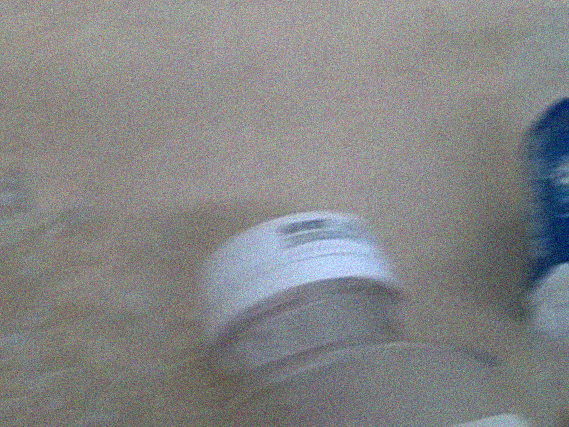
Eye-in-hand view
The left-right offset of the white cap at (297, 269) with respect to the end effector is 14 mm to the right.
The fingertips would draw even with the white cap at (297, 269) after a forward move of 36 mm.
